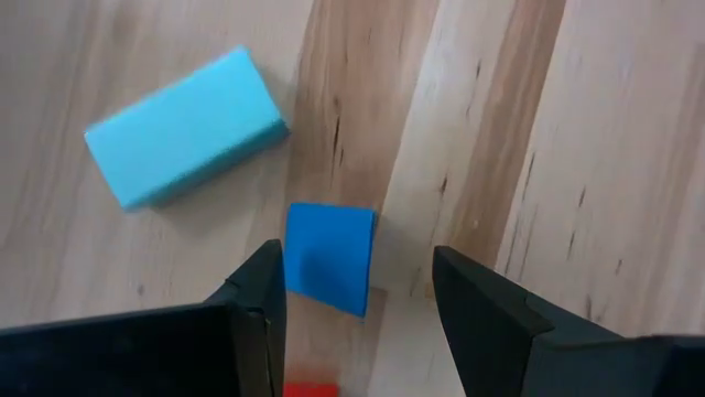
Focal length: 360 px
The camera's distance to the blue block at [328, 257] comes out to 110mm.
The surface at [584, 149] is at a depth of 128mm.
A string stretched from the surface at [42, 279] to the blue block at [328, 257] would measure 112mm.
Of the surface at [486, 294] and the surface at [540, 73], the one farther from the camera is the surface at [540, 73].
